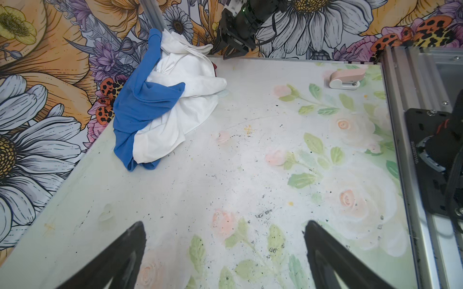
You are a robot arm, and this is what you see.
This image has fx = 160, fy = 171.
### In this camera frame, is the pink stapler above or below where the gripper is pointing, i.e. should it move up or down?
up

### Would the gripper still be short of the white fabric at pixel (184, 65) after advancing 50 centimetres in the direction it points? Return a boolean.
false

### What left-right and up-down translation of the end effector aligns it with the white fabric, leaving depth alone in centimetres?
10 to the left / 6 up

### How far are the fingers' ends from the cloth at pixel (145, 99) in centimetres?
37

### The pink stapler: how far in front of the fingers, along the direction the hand points in centimetres?
34

### Should the end effector go left or right so it's aligned with the pink stapler?
right

